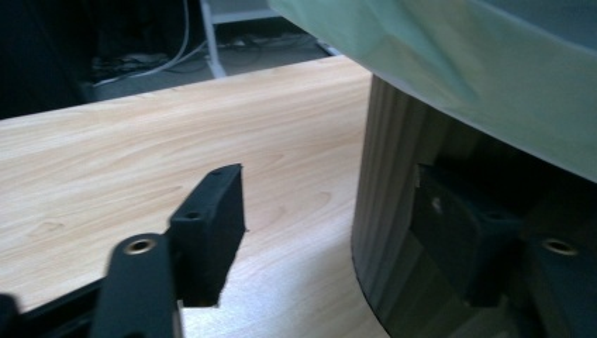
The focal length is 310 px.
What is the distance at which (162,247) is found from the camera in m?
0.068

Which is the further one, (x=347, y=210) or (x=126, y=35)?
(x=126, y=35)

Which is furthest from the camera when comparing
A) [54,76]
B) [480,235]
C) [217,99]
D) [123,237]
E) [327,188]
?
[54,76]

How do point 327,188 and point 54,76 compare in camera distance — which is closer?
point 327,188

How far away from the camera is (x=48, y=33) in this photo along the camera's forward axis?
41.21 inches

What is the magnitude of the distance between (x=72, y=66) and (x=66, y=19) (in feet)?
0.853

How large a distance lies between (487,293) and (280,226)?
0.182 m

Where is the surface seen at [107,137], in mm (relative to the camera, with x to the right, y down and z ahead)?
(-198, -34, 315)

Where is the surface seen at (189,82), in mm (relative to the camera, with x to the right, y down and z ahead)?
(-592, -472, 1645)

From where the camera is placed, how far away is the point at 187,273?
73 millimetres

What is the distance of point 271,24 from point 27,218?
204.2 cm

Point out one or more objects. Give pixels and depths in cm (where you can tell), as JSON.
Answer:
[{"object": "ribbed bin wall", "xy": [394, 211], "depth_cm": 13.6}, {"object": "hanging bag", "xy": [458, 64]}]

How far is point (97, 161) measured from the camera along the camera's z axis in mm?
290

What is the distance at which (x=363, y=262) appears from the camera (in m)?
0.195

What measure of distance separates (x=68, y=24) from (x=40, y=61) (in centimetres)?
35.6

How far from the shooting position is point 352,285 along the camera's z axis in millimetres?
209

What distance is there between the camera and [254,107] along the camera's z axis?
0.358 meters

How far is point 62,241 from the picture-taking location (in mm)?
227
